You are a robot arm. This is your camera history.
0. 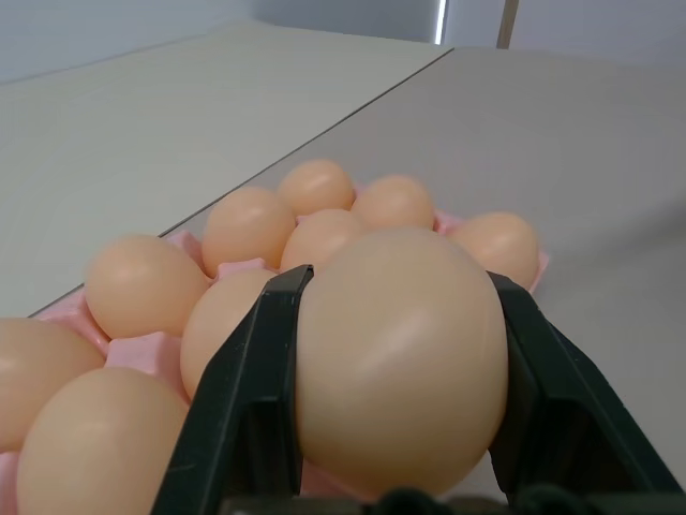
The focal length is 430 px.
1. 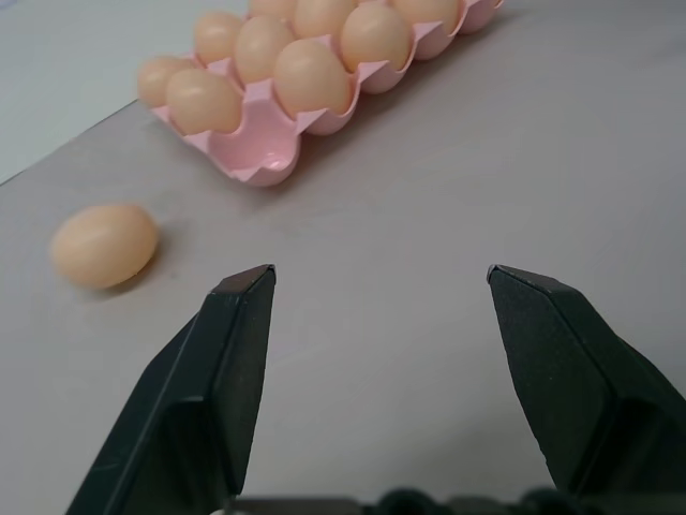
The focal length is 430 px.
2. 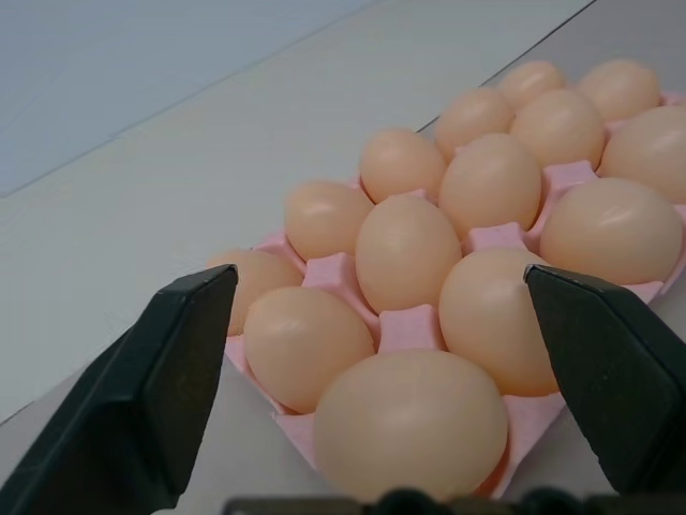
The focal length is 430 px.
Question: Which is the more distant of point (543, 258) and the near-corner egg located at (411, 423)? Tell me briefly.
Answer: Point (543, 258) is the farther one.

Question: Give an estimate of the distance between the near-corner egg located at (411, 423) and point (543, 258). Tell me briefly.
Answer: Around 76 millimetres.

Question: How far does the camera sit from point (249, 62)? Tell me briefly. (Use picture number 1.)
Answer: Approximately 241 millimetres.

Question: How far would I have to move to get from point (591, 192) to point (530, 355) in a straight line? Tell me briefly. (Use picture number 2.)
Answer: roughly 57 millimetres

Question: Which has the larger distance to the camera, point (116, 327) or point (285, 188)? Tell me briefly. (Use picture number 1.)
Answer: Point (285, 188), by depth.

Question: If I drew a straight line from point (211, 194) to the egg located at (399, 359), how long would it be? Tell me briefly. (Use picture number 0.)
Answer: Just about 238 millimetres.

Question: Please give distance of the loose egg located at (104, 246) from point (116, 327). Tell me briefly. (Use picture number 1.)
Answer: Somewhere around 39 millimetres.

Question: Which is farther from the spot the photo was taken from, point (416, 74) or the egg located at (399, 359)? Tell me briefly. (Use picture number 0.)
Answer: point (416, 74)

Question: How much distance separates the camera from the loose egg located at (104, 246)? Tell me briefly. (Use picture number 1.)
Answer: Close to 194 millimetres.

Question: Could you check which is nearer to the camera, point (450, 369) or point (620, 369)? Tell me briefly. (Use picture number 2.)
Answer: point (620, 369)

